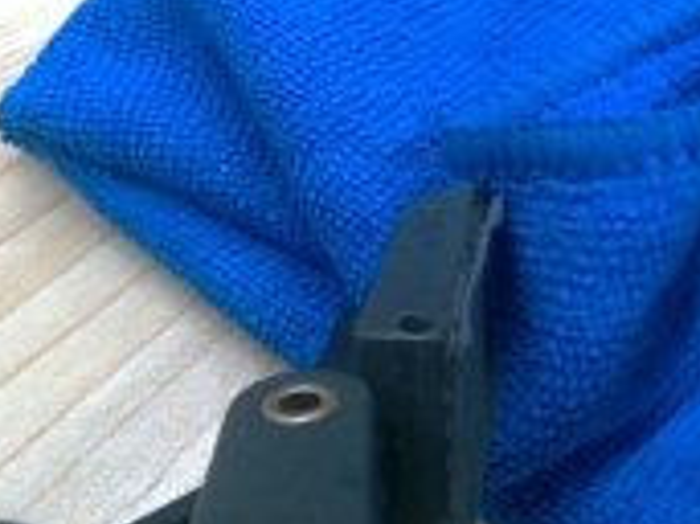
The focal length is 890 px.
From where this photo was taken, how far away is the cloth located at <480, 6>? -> Approximately 14.4 cm
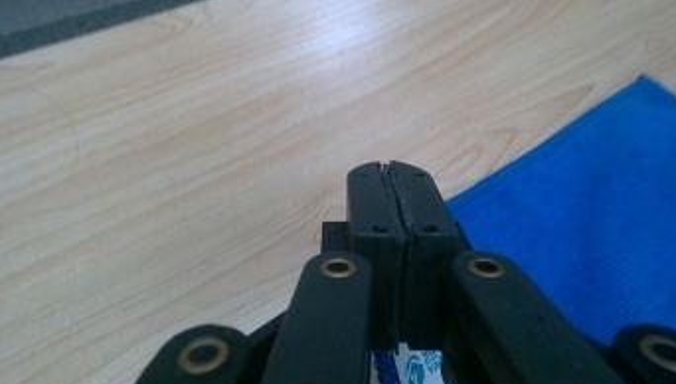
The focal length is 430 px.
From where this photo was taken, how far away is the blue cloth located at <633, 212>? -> Approximately 21.0 cm
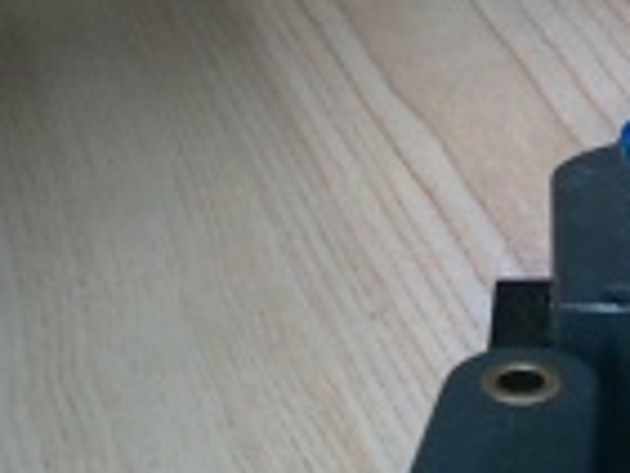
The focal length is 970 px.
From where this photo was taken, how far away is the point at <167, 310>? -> Approximately 14.9 cm
